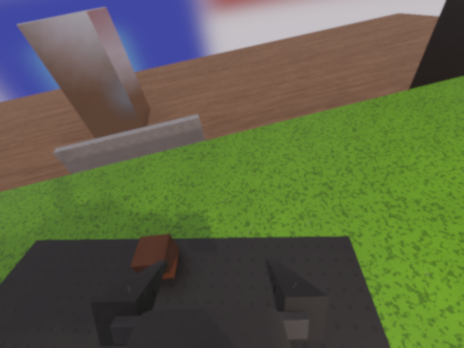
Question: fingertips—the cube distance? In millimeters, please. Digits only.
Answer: 90

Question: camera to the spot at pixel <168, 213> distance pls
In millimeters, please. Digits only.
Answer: 302

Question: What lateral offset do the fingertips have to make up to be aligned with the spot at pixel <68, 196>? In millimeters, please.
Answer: 269 to the left

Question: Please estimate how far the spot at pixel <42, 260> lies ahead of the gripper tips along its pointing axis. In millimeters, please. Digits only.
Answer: 102

